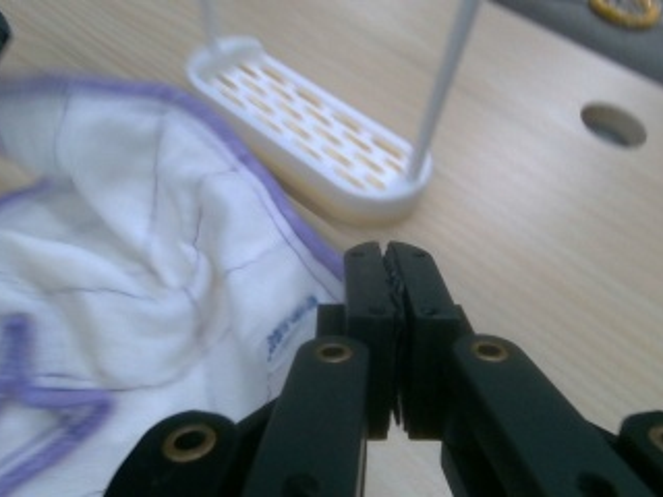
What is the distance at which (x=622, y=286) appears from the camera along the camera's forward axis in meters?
0.244

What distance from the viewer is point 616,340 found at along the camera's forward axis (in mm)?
224

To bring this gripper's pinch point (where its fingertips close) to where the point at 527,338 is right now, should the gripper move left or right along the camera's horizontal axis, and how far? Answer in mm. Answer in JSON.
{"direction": "right", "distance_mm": 85}

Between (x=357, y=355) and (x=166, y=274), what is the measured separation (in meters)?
0.153

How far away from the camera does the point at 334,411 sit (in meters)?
0.057

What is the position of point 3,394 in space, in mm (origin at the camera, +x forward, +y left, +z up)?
(174, 126, -56)

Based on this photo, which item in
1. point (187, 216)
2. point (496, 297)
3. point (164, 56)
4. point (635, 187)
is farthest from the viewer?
point (164, 56)

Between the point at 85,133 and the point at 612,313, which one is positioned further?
the point at 612,313

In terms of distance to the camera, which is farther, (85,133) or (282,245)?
(85,133)

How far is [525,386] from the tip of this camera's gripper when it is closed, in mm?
55

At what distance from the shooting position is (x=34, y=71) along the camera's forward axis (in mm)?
292

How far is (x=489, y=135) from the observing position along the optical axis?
30.3cm

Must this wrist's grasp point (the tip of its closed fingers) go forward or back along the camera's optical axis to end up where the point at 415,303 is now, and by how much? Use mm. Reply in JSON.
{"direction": "back", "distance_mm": 33}

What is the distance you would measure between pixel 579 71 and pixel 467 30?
0.828ft

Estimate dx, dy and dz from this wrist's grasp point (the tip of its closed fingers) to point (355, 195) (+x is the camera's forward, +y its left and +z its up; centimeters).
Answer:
(11.6, -0.1, 3.3)

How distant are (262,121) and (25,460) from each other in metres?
0.187

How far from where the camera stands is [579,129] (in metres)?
0.318

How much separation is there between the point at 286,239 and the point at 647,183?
0.261 m

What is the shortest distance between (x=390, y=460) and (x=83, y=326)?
13.6 cm

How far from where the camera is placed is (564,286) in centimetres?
24.0

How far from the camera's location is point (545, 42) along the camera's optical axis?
1.248 ft

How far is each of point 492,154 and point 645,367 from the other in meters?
0.151

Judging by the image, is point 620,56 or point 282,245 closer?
point 282,245

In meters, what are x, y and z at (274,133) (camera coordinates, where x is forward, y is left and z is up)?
(0.246, 0.031, 0.063)

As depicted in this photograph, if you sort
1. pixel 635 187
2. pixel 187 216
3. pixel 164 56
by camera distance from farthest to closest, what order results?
pixel 164 56 > pixel 635 187 > pixel 187 216

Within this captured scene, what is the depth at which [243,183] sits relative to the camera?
0.187 meters

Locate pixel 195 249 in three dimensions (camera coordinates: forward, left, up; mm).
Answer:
(198, 59, 0)
